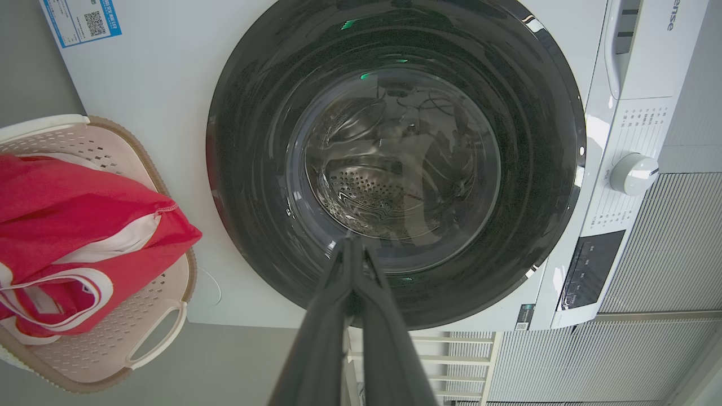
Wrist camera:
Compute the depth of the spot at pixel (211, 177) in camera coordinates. 35.5 centimetres.
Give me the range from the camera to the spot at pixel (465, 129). 34.2 centimetres.
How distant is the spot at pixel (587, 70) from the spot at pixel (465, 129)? 13.2 centimetres.
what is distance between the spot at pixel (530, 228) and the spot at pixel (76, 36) 62.9 centimetres.
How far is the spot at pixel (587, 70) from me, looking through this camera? 27.2 centimetres.
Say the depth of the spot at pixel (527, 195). 32.7 centimetres.
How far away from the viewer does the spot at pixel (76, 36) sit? 33.7 centimetres.
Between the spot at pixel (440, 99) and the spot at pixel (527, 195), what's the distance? 15.4 centimetres.
